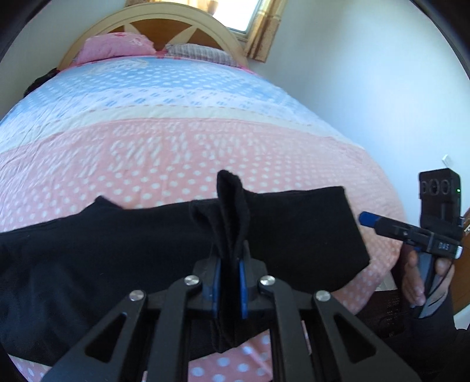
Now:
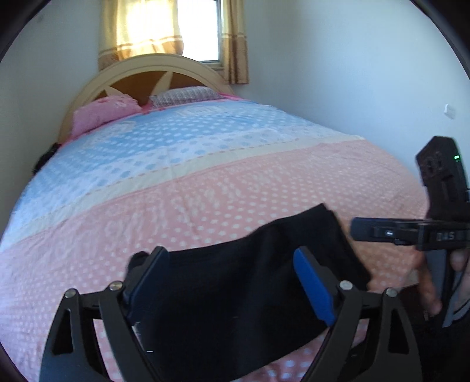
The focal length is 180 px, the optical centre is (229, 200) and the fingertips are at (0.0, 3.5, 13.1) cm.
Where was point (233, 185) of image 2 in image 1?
[258, 141]
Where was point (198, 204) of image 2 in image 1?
[224, 146]
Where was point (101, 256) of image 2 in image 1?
[101, 176]
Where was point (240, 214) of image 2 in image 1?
[267, 167]
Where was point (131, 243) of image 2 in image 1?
[144, 167]
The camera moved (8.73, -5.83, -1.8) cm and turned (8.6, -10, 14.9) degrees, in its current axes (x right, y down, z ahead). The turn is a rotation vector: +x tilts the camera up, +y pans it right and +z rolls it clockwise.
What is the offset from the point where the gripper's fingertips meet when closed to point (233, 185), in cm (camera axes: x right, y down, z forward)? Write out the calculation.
Same point in image 1: (258, 141)
Lens distortion: small
Without the rotation = (258, 141) rotated by (-8.6, 10, -14.9) degrees = (276, 159)
Shift in x = 276 - 233 = 43 px
Pixels from centre = 276 - 229 = 47 px
Depth = (focal length · move right - pixels from centre · move ahead) / shift = (180 · 8.73 - 47 · (-1.8)) / 43 = (1571.4 - (-84.6)) / 43 = 1656 / 43 = 38.5 cm
Right of the camera = (x - centre x) · depth / focal length = (233 - 229) · 38.5 / 180 = 0.9 cm
Down from the camera = (y - centre y) · depth / focal length = (185 - 200) · 38.5 / 180 = -3.2 cm
From the fingertips = (right, down, depth) - fingertips = (0.9, -3.2, 38.5) - (0.0, 3.5, 13.1) = (0.9, -6.7, 25.4) cm
Between the fingers? no
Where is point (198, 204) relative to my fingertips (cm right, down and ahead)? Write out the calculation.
Same point in image 1: (224, 146)
Lens distortion: small
Without the rotation = (224, 146) rotated by (-8.6, 10, -14.9) degrees = (245, 173)
Shift in x = 245 - 198 = 47 px
Pixels from centre = 245 - 229 = 16 px
Depth = (focal length · move right - pixels from centre · move ahead) / shift = (180 · 8.73 - 16 · (-1.8)) / 47 = (1571.4 - (-28.8)) / 47 = 1600.2 / 47 = 34.0 cm
Right of the camera = (x - centre x) · depth / focal length = (198 - 229) · 34.0 / 180 = -5.9 cm
Down from the camera = (y - centre y) · depth / focal length = (204 - 200) · 34.0 / 180 = 0.8 cm
From the fingertips = (right, down, depth) - fingertips = (-5.9, 0.8, 34.0) - (0.0, 3.5, 13.1) = (-5.9, -2.7, 20.9) cm
Between the fingers? no
